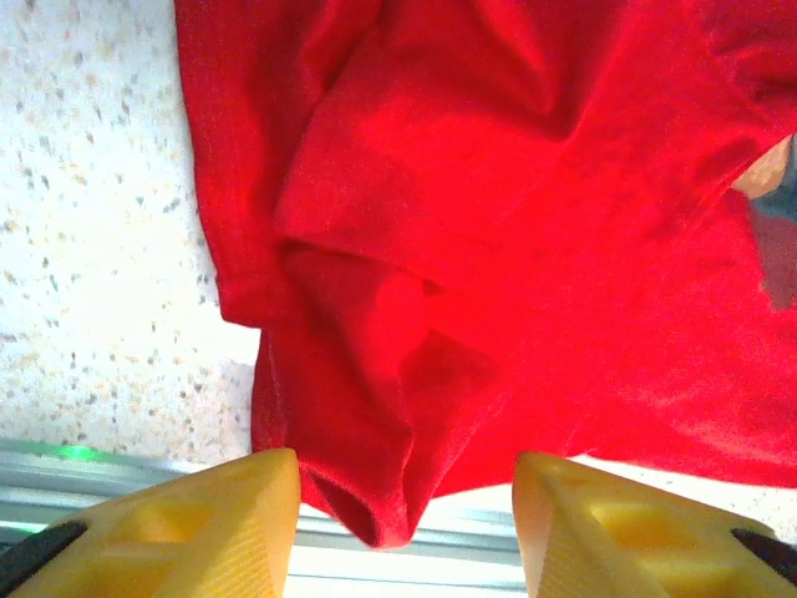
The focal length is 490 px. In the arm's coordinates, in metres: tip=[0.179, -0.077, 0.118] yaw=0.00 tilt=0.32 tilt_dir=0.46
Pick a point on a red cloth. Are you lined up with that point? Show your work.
Red cloth: pixel (477, 227)
Spot straight below the gripper: (340, 325)
Gap right in the picture ≈ 0.057 m
Gap up in the picture ≈ 0.027 m
Picture right, in the arm's axes = (cos(yaw), sin(yaw)) = (cos(0.00), sin(0.00)) = (1.000, 0.000)
Picture up, in the arm's axes = (-sin(yaw), cos(yaw)) = (0.000, 1.000)
Move = gap right × picture right + gap up × picture up = 0.057 × (1.000, 0.000) + 0.027 × (0.000, 1.000) = (0.057, 0.027) m
Goal = tip + move = (0.179, -0.077) + (0.057, 0.027) = (0.236, -0.050) m
Length of the move = √(0.057² + 0.027²) = 0.063 m
Lined up (within 0.02 m)? 0.063 ≥ 0.02, so no
